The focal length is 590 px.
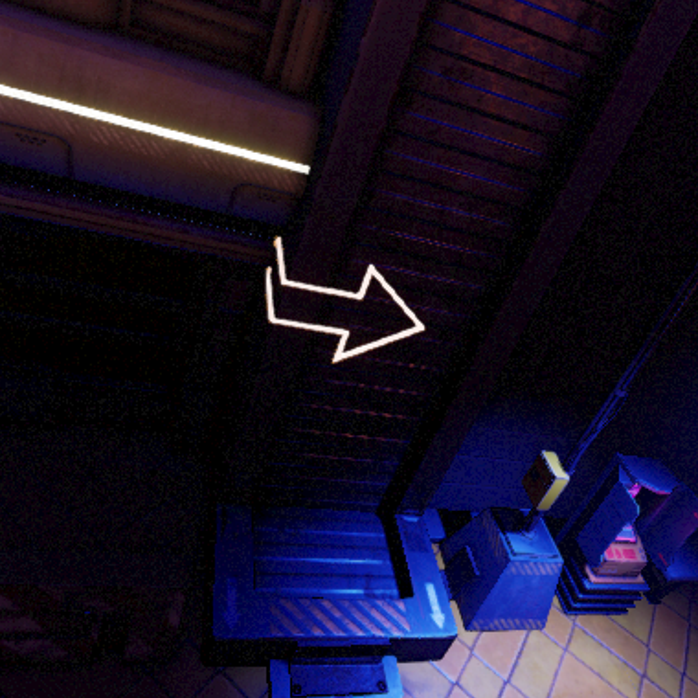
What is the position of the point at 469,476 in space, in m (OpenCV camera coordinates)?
(1.59, 1.61, 7.90)

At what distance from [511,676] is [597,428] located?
288 centimetres

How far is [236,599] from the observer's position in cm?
599

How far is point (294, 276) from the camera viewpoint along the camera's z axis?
5.16 metres

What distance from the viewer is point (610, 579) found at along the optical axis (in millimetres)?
7374

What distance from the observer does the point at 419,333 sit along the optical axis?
605cm

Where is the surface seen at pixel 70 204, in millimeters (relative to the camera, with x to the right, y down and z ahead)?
(-2472, -1314, 5237)

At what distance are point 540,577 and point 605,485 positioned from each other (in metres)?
1.33

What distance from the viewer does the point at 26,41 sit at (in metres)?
4.21

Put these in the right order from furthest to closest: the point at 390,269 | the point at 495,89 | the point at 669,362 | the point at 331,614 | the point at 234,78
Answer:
1. the point at 669,362
2. the point at 331,614
3. the point at 390,269
4. the point at 234,78
5. the point at 495,89

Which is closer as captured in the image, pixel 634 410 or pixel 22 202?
pixel 22 202

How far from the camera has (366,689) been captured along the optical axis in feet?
19.7

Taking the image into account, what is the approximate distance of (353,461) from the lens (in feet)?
23.1

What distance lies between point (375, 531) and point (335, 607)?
4.37 ft

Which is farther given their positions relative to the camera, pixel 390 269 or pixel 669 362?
pixel 669 362

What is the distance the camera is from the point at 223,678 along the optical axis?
5861 millimetres

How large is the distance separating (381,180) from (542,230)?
159cm

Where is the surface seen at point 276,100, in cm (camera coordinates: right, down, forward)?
(-62, -214, 482)

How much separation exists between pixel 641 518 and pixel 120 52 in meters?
7.69

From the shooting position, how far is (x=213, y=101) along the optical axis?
15.2 feet

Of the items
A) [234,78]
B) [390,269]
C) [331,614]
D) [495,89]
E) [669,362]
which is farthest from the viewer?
[669,362]

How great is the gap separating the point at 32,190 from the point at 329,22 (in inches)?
118

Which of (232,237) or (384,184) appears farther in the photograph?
(232,237)
